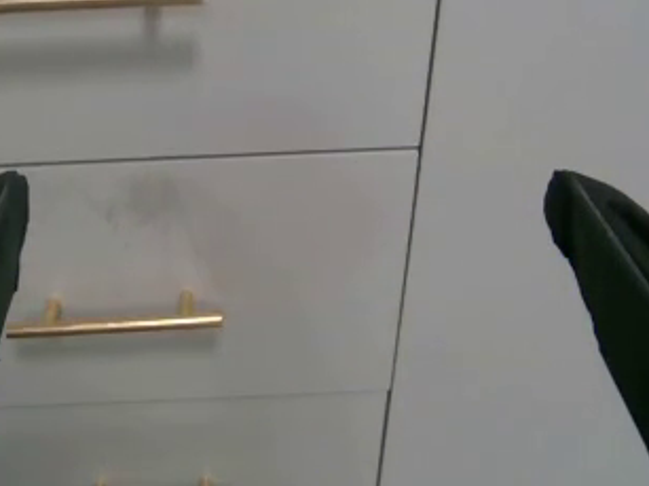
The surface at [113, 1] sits 13 inches from the camera.
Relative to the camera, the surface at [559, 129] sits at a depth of 18 inches.
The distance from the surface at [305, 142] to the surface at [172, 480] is 14 inches.
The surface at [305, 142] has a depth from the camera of 17 inches.
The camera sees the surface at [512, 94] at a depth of 17 inches.
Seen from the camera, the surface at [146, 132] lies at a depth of 16 inches.
